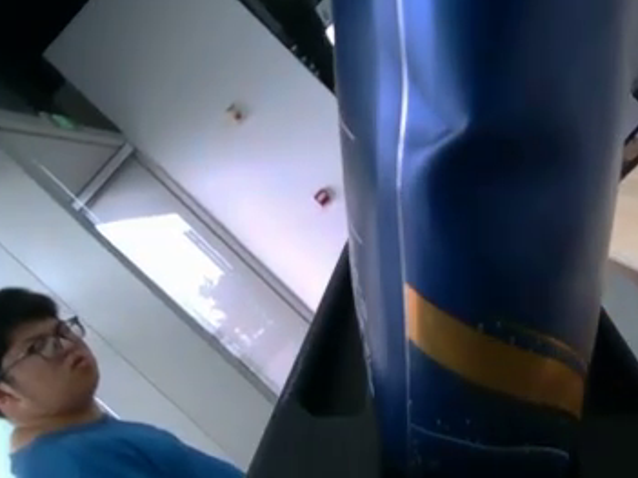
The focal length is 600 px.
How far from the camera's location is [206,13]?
11.899 ft

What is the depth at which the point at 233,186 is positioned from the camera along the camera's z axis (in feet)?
12.293

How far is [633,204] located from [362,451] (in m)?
0.919

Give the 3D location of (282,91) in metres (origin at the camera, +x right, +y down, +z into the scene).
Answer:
(-0.207, -0.872, 3.636)

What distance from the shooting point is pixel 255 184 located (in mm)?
3720

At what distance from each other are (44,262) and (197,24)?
1.678 metres

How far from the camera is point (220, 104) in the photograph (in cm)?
366.8

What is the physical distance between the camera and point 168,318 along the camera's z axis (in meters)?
2.808

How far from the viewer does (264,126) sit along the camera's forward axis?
3.659m

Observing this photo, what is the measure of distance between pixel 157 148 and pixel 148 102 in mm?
269

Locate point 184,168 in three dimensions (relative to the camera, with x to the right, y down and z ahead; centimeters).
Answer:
(-80.2, -42.2, 376.8)

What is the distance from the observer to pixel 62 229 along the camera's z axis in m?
2.762

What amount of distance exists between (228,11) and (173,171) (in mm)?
1002

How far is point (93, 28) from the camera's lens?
371.7 centimetres
